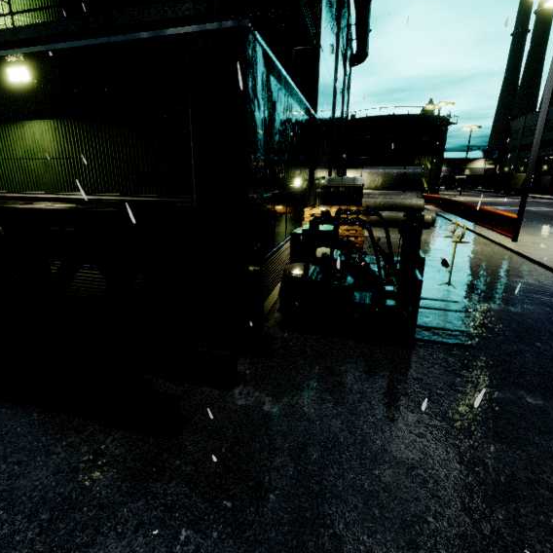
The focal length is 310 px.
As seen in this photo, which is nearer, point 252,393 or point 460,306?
point 252,393

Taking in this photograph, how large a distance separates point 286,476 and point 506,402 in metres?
3.31

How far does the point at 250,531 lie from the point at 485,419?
3245mm

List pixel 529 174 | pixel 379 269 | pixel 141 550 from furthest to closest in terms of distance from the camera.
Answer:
pixel 529 174, pixel 379 269, pixel 141 550

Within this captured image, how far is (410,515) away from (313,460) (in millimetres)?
989

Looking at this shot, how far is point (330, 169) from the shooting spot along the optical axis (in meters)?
19.6

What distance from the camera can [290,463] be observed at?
3470 mm

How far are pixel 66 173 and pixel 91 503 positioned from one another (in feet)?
18.9

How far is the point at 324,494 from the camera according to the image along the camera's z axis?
316cm

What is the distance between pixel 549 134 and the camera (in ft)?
181

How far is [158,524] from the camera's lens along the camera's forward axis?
285 centimetres

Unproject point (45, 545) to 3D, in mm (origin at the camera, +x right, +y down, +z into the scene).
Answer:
(-1949, 2257, 2664)

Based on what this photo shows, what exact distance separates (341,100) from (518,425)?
26.2 metres

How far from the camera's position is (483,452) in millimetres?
3686

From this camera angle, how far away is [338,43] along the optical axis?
1743 cm

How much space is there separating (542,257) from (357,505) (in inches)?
513

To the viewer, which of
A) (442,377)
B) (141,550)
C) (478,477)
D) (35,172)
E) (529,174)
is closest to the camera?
(141,550)

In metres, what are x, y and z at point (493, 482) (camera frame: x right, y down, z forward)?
(2.21, 2.10, 3.34)

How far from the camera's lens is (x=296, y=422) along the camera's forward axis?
4042 millimetres

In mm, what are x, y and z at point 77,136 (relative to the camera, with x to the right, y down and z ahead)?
(-3806, -2679, 5749)

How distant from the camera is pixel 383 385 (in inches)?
188

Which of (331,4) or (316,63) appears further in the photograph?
(331,4)

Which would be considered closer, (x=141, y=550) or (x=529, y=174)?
(x=141, y=550)
